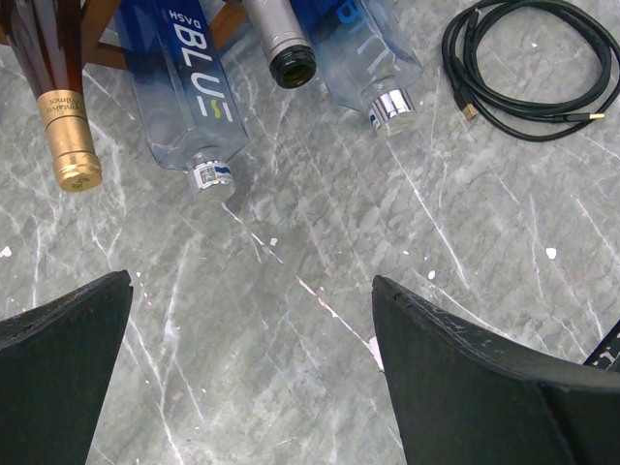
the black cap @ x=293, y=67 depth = 253 mm
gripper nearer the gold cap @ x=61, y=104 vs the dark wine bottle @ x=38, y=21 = the gold cap
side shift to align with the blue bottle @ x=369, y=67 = 82 mm to the right
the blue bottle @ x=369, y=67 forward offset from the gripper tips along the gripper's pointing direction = 222 mm
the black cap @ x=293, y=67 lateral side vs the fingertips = right
